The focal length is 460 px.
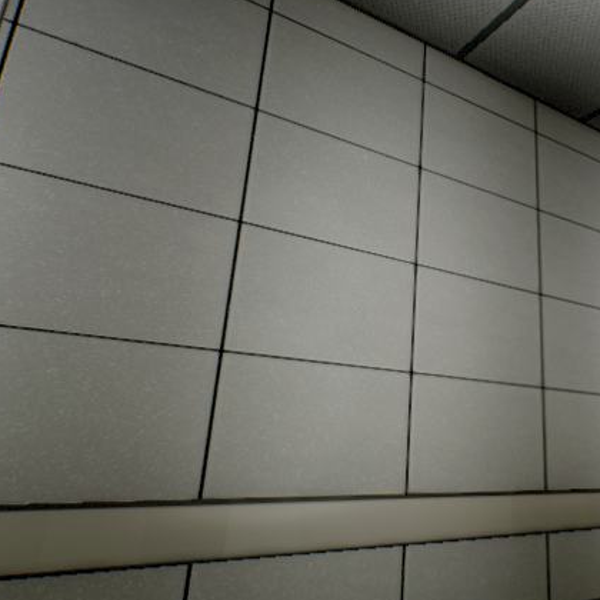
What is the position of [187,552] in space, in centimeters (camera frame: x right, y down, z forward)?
(-33, 77, 149)

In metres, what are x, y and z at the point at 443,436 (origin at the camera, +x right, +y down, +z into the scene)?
(0.63, 0.59, 1.96)

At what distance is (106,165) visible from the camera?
161cm

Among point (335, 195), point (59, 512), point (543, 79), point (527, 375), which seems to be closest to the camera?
point (59, 512)

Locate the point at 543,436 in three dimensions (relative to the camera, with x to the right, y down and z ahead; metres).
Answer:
(1.21, 0.67, 2.17)

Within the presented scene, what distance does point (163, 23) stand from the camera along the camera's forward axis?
5.77ft

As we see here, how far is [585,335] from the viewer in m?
2.40

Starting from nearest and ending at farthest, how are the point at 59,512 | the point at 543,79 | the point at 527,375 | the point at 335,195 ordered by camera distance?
the point at 59,512
the point at 335,195
the point at 527,375
the point at 543,79

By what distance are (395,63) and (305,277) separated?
1218 millimetres

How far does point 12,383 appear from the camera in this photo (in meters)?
1.44

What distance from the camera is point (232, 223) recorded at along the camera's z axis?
1746mm

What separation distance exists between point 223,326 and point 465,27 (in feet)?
6.02

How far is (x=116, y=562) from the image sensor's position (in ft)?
4.66

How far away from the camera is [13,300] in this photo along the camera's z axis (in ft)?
4.81

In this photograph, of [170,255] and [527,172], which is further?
[527,172]

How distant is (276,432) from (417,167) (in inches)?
53.4

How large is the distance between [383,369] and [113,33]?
1622 mm

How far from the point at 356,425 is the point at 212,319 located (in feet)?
2.28

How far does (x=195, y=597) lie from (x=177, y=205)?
50.7 inches

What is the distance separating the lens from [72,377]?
4.90 feet

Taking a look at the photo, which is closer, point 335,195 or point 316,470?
point 316,470

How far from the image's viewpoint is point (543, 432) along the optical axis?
85.7 inches

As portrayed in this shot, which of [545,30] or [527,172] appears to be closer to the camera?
[545,30]
